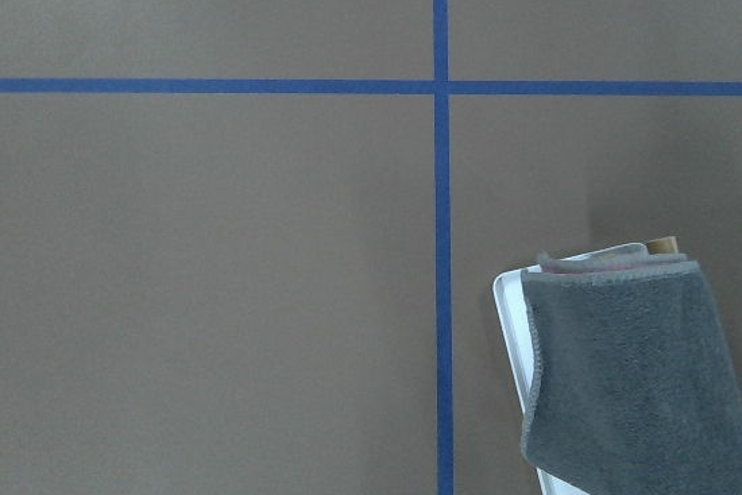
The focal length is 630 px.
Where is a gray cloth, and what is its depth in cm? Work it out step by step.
Position in the image: (637, 418)
Edge pixels: (530, 389), (737, 389)
Span in the image = 737 - 530 = 207 px
Actual span ≈ 12.0 cm
Distance = focal length × actual span / span in the image = 630 × 12.0 / 207 = 36.5 cm
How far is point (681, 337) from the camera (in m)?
0.352
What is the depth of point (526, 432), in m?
0.365
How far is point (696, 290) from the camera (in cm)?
35.7
